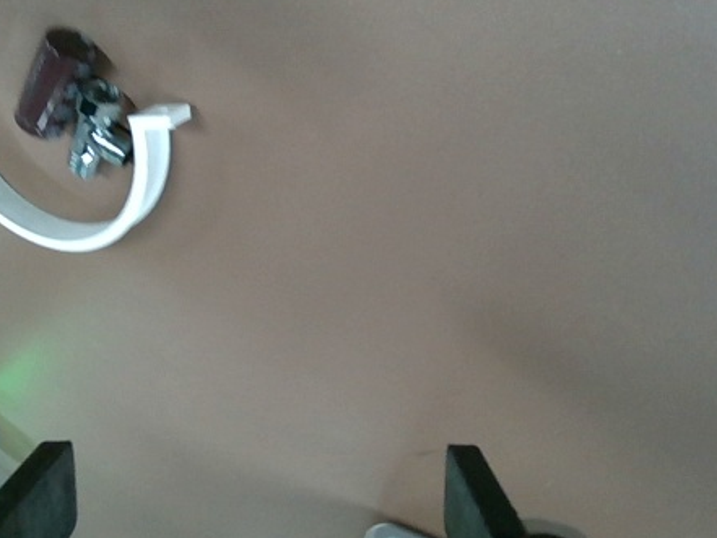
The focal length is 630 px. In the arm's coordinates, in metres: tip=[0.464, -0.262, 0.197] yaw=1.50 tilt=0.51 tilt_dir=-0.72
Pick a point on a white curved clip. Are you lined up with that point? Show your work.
White curved clip: at (39, 226)
Where the gripper would land: (400, 187)
Offset right in the picture ~ -0.237 m
Offset up in the picture ~ -0.053 m
Picture right, in the arm's axes = (cos(yaw), sin(yaw)) = (cos(1.50), sin(1.50)) = (0.071, 0.997)
Picture up, in the arm's axes = (-sin(yaw), cos(yaw)) = (-0.997, 0.071)
Move = offset right * picture right + offset up * picture up = -0.237 * (0.071, 0.997) + (-0.053) * (-0.997, 0.071) = (0.036, -0.240) m
New position = tip + move = (0.464, -0.262) + (0.036, -0.240) = (0.500, -0.502) m
Length of the move = sqrt(0.036**2 + (-0.240)**2) = 0.243 m
Lined up (within 0.02 m)? 0.243 >= 0.02, so no
